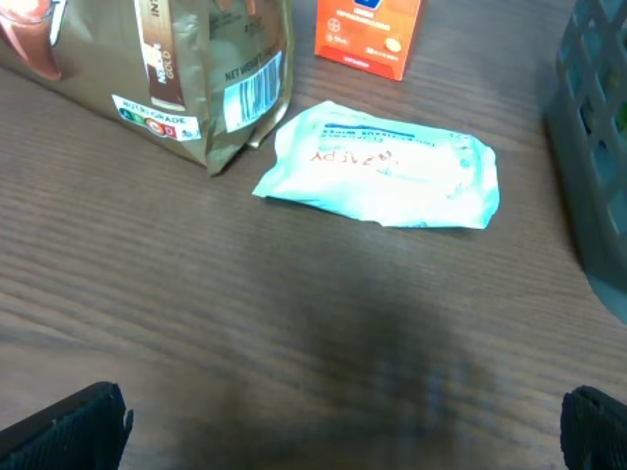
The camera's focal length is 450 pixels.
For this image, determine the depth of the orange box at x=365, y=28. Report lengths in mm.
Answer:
301 mm
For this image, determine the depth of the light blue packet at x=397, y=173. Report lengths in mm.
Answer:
234 mm
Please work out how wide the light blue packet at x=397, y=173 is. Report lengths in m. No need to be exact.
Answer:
0.06 m
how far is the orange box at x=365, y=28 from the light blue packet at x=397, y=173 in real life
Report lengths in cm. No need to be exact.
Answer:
13 cm
